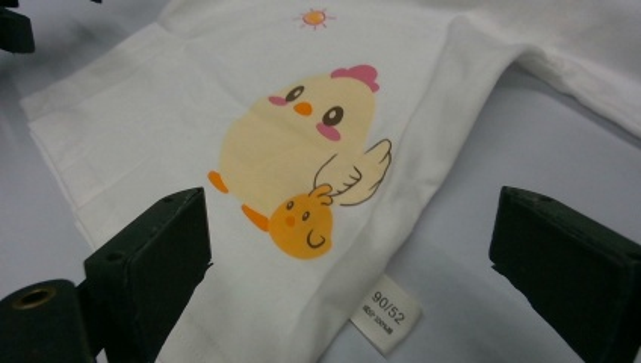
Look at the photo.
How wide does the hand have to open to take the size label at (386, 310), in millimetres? roughly 18 millimetres
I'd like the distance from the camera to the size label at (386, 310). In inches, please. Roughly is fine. roughly 5 inches
